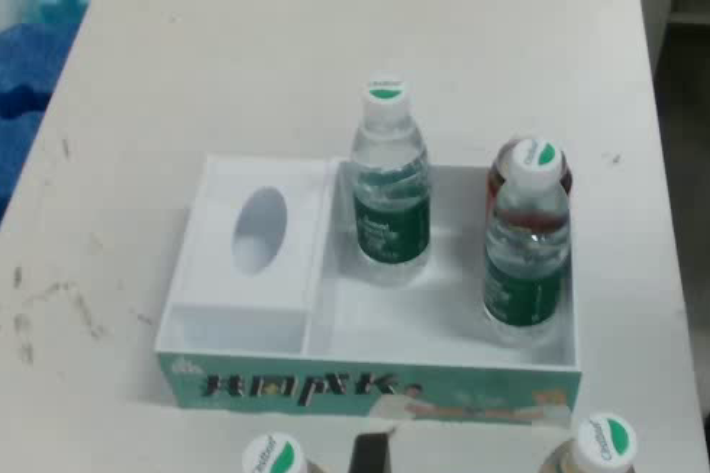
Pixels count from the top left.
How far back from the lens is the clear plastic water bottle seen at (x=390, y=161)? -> 24.5 in
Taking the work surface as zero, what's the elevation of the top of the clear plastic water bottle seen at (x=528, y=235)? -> 7.5 in
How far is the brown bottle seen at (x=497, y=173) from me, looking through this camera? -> 25.9 in
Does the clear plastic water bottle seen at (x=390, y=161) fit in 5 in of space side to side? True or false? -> true
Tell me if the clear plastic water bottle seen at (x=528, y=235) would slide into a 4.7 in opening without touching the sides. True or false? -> true
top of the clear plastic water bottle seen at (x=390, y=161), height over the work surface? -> 7.5 in
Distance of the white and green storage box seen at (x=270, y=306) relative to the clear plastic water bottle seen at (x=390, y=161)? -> 5.3 in
